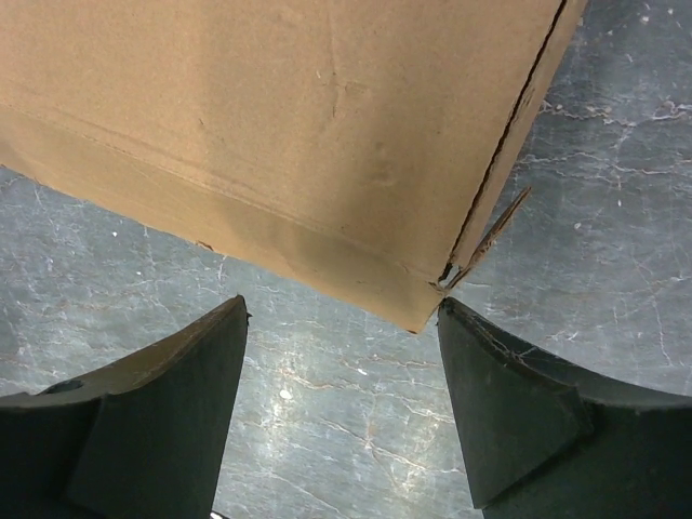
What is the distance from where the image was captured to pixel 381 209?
0.116 metres

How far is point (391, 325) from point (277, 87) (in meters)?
0.132

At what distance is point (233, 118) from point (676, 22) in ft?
0.458

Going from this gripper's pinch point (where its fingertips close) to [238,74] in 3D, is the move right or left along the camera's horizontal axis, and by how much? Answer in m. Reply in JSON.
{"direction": "left", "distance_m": 0.027}

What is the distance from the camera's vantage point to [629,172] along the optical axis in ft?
0.494

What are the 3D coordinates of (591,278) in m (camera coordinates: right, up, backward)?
(0.100, -0.007, -0.170)

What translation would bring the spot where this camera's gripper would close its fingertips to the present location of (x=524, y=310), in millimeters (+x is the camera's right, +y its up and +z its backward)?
(80, -5, -34)

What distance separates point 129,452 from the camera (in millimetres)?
68

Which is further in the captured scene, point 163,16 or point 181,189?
point 181,189

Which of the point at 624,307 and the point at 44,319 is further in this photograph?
the point at 44,319

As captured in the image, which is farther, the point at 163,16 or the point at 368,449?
the point at 368,449

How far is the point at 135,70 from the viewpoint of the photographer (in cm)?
12.0

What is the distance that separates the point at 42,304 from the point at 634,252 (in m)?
0.348

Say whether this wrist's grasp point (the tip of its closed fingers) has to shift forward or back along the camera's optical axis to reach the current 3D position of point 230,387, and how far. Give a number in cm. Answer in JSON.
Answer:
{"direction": "back", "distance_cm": 2.2}

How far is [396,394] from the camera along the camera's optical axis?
224 millimetres

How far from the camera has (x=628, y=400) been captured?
62 mm

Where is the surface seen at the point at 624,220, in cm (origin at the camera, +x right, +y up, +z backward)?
(10.5, 1.5, -15.7)

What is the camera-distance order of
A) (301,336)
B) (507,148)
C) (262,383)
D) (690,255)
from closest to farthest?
(507,148) → (690,255) → (301,336) → (262,383)

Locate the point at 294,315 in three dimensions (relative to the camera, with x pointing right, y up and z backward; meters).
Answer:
(-0.027, -0.029, -0.224)

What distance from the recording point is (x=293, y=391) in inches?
9.75

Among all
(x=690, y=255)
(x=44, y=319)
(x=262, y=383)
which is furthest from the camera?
(x=44, y=319)

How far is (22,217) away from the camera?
26.1 centimetres

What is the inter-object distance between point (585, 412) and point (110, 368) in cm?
8.7

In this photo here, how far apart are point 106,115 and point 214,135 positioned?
38 millimetres

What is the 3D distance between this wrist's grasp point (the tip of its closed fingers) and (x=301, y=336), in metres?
0.086

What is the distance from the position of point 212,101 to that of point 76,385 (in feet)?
0.261

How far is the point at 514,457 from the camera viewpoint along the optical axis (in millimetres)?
83
